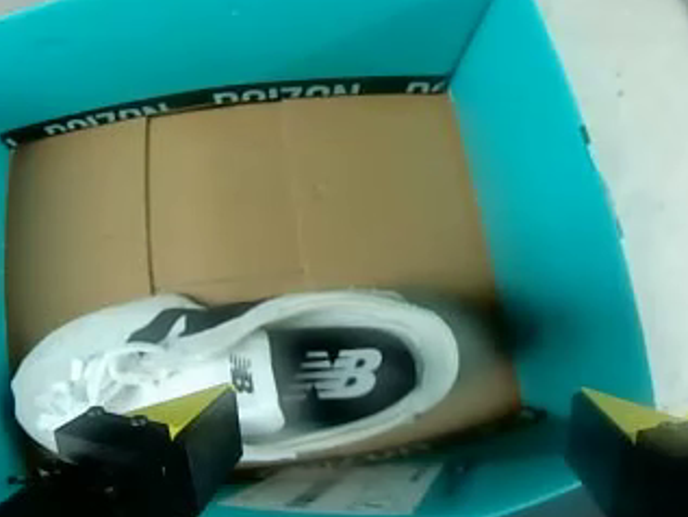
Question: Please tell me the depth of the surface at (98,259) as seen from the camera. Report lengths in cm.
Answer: 32.0

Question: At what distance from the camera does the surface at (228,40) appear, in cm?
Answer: 27.0

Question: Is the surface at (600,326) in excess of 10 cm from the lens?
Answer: yes

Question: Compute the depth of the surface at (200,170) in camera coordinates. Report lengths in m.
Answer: 0.339

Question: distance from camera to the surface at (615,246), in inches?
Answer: 7.4

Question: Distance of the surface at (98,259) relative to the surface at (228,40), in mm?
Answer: 188

